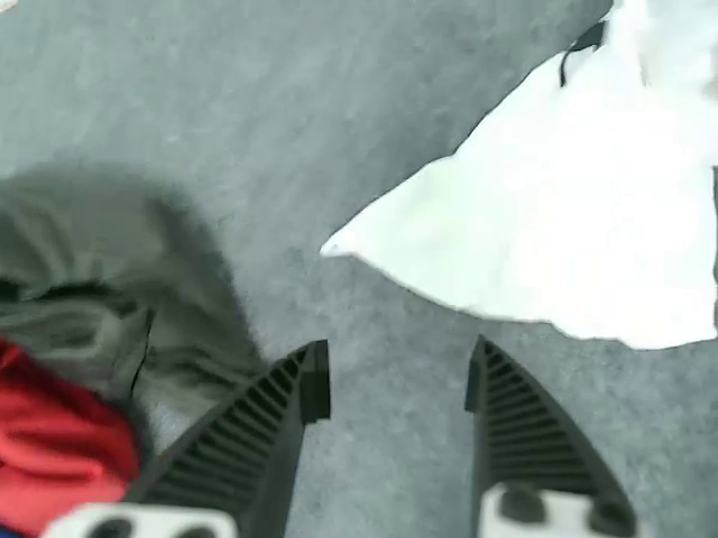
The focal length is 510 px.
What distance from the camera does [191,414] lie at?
266mm

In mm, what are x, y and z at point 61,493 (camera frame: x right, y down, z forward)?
(-144, 109, 246)

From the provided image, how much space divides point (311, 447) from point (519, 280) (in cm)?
15.3

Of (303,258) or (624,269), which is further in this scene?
(303,258)

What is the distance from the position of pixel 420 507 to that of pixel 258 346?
0.129 meters

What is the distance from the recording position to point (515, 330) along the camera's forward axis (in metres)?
0.292

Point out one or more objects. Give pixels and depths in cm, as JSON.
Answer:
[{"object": "white shirt", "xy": [572, 235], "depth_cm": 27.7}, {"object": "red shirt", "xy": [51, 430], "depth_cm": 26.0}, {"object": "olive shirt", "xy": [102, 291], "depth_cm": 25.4}]

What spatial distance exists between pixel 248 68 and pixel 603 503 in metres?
0.328

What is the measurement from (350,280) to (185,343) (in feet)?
0.331

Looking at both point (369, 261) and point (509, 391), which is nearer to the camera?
point (509, 391)

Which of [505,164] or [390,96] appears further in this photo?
[390,96]

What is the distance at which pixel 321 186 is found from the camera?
31.8 centimetres

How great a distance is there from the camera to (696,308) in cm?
25.9

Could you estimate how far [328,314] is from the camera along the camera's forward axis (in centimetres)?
30.4

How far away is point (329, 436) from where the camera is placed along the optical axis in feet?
0.962

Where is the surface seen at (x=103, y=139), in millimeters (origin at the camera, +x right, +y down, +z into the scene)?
(-169, -87, 339)

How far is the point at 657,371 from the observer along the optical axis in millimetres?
280

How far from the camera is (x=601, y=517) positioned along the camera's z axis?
7.3cm
